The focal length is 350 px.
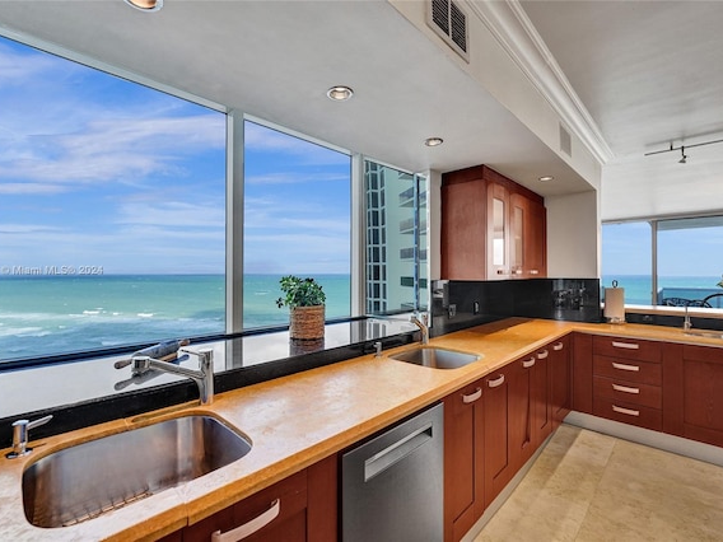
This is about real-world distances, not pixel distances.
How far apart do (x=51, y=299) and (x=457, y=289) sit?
2578 mm

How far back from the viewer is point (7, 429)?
0.91 metres

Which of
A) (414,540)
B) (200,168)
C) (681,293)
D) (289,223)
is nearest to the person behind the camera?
(414,540)

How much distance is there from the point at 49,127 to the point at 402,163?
2004 millimetres

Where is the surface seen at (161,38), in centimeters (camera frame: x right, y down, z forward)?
(-67, -77, 116)

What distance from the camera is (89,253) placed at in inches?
63.9

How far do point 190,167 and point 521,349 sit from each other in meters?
2.24

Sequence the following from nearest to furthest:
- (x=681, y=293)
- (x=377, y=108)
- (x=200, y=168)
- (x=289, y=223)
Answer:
(x=377, y=108), (x=200, y=168), (x=289, y=223), (x=681, y=293)

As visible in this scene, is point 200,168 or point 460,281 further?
point 460,281

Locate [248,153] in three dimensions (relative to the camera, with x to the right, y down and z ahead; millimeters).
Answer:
(-688, -715, 2130)

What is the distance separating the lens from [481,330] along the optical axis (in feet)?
9.38

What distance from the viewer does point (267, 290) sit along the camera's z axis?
2204 millimetres

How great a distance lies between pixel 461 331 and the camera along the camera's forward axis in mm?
2768

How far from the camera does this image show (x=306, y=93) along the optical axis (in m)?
1.53

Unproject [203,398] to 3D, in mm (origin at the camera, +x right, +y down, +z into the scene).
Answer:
(-565, 454, 1237)

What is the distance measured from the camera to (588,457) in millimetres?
2632

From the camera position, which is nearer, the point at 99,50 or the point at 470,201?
the point at 99,50

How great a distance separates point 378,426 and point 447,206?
1977 mm

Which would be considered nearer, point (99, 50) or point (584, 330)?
point (99, 50)

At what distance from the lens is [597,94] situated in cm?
237

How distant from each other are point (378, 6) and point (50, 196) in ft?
5.15

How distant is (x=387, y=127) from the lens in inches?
75.1

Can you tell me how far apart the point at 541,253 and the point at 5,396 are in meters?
3.84
